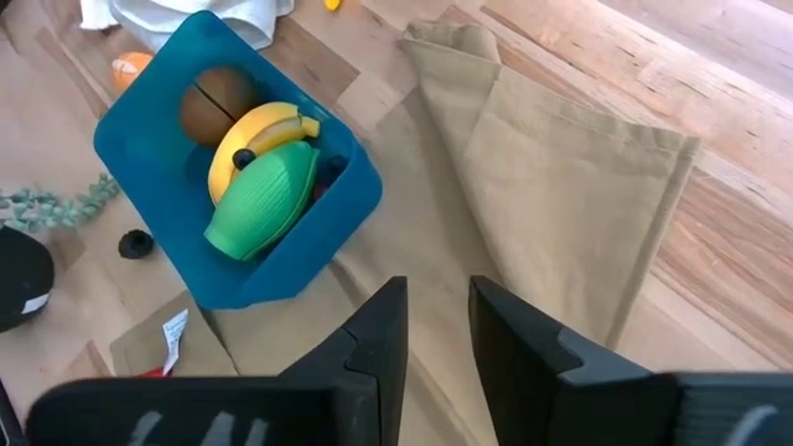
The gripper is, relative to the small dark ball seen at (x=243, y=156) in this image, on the right.
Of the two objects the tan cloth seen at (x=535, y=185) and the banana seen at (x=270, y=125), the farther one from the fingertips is the banana.
